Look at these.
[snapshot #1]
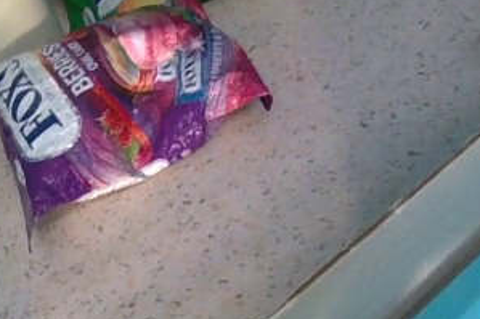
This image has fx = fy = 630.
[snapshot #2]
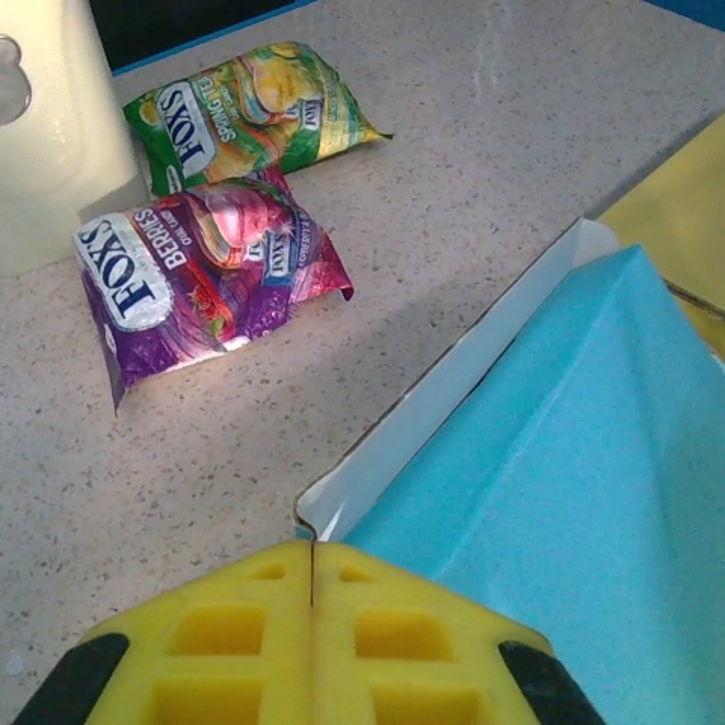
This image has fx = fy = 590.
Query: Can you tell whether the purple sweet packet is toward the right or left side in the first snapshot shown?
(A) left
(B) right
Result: A
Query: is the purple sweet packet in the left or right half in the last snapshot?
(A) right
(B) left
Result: B
